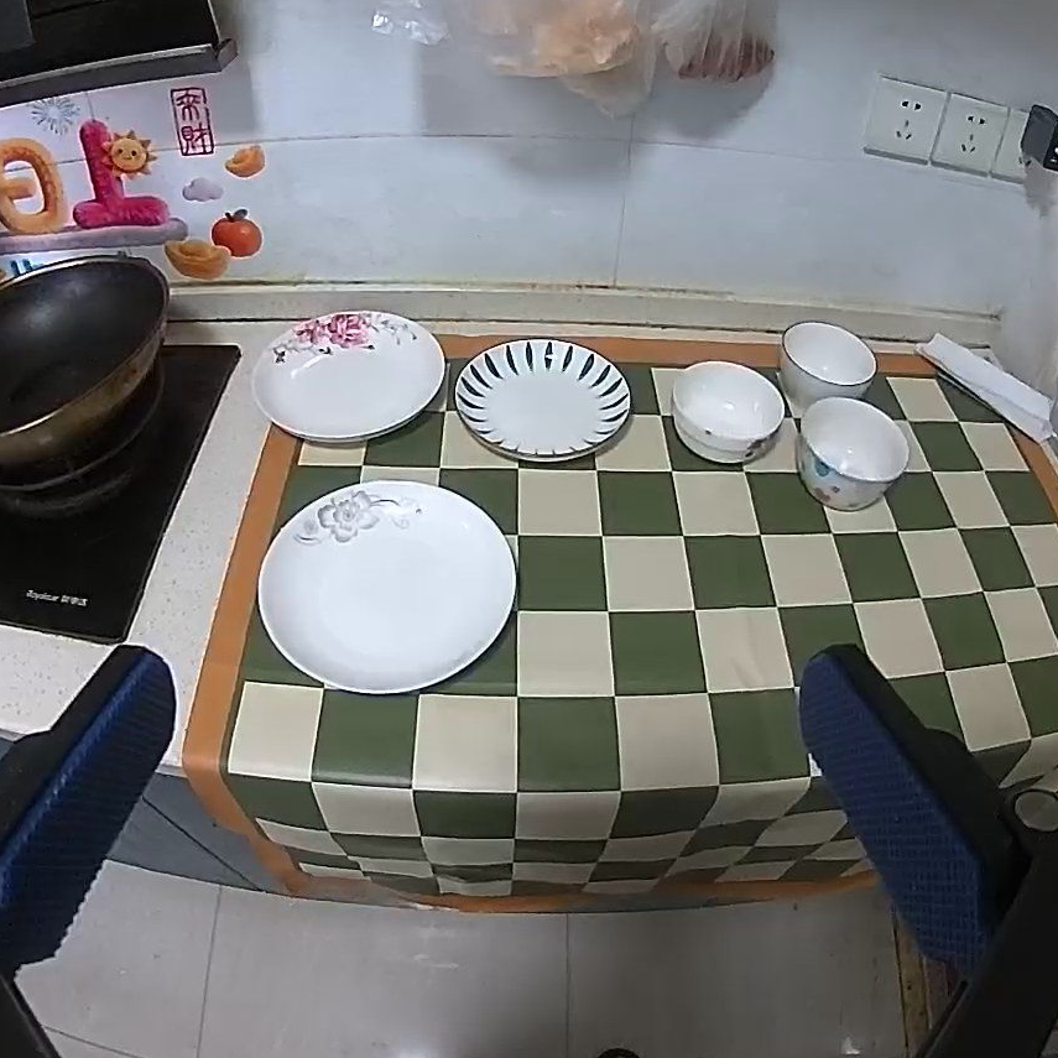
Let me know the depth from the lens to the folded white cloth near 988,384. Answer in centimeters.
Roughly 76.9 cm from the viewpoint.

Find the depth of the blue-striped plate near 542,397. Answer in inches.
31.0 in or so.

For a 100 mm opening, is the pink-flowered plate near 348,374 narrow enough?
No.

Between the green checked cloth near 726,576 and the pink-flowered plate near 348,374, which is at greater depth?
Probably the pink-flowered plate.

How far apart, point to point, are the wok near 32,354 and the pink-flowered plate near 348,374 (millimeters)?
roughly 360 mm

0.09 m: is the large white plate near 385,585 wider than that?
Yes.

